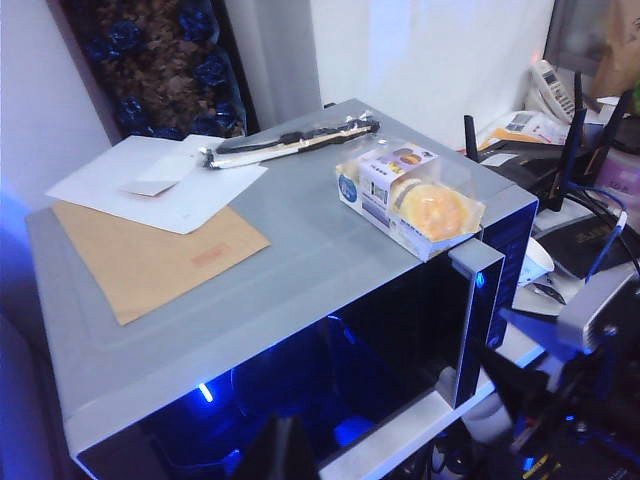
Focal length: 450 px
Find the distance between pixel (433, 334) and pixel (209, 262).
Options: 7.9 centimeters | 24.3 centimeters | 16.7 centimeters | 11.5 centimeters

24.3 centimeters

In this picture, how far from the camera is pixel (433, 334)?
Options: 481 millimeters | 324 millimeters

481 millimeters

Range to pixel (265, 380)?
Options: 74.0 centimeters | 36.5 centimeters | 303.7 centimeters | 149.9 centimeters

36.5 centimeters

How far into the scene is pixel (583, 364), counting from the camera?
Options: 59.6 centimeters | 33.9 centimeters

33.9 centimeters

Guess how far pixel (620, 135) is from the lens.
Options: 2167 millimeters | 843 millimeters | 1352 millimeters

843 millimeters

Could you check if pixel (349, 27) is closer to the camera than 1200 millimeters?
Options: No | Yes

Yes

